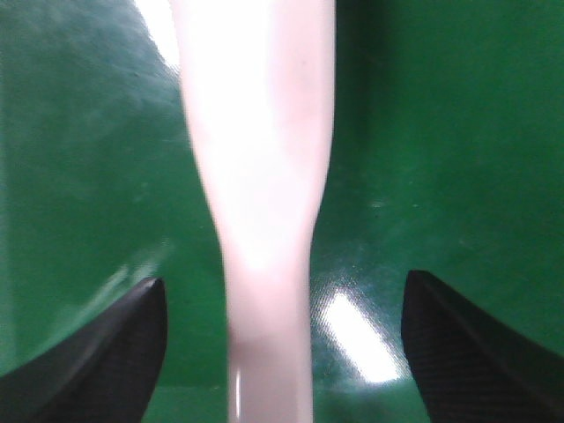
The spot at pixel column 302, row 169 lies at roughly 0.108 metres from the camera.
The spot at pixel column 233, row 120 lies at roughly 0.105 metres from the camera.
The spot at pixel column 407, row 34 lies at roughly 0.155 metres from the camera.
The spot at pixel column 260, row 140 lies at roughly 0.106 metres from the camera.
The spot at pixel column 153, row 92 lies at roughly 0.166 metres from the camera.
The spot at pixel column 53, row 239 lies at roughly 0.189 metres from the camera.
